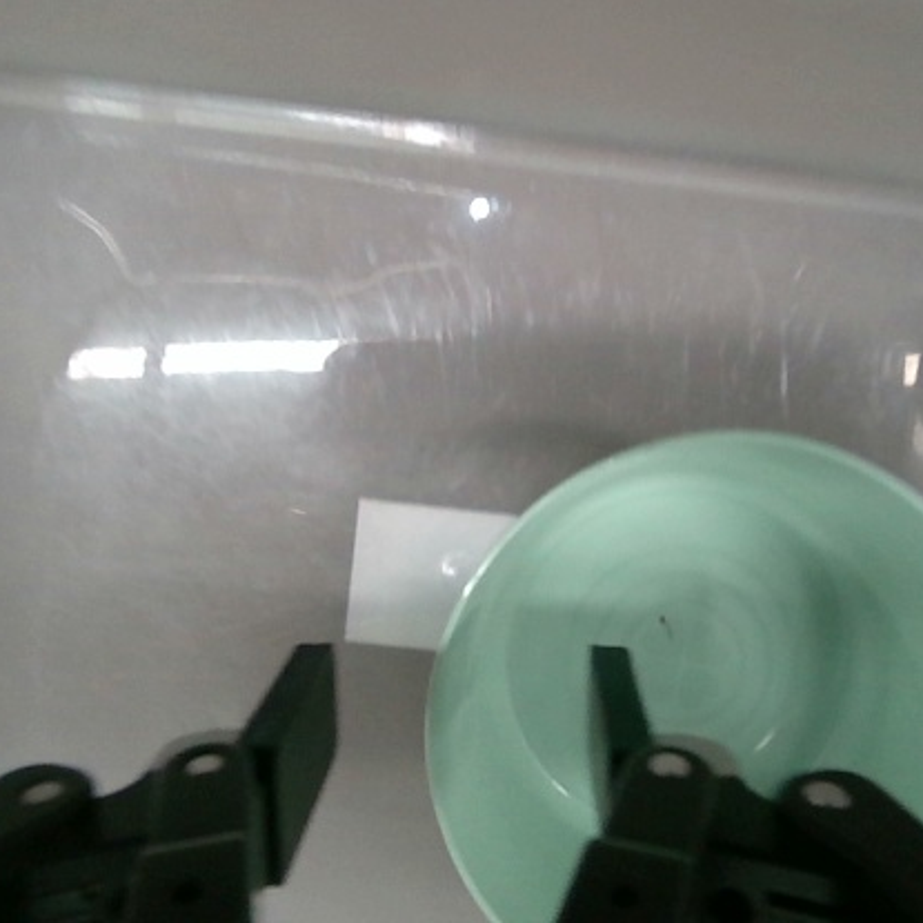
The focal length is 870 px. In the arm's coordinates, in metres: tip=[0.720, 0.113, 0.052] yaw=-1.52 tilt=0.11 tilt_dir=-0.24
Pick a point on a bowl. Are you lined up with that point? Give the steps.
Bowl: pixel (750, 634)
Going straight down, the gripper lands at: (462, 679)
Gap right in the picture ≈ 0.072 m
Gap up in the picture ≈ 0.002 m
Picture right, in the arm's axes = (cos(yaw), sin(yaw)) = (cos(-1.52), sin(-1.52)) = (0.051, -0.999)
Picture up, in the arm's axes = (-sin(yaw), cos(yaw)) = (0.999, 0.051)
Move = gap right * picture right + gap up * picture up = 0.072 * (0.051, -0.999) + 0.002 * (0.999, 0.051) = (0.006, -0.072) m
New position = tip + move = (0.720, 0.113) + (0.006, -0.072) = (0.726, 0.041) m
Distance to move = sqrt(0.006^2 + (-0.072)^2) = 0.072 m
Lined up (within 0.02 m)? 0.072 >= 0.02, so no
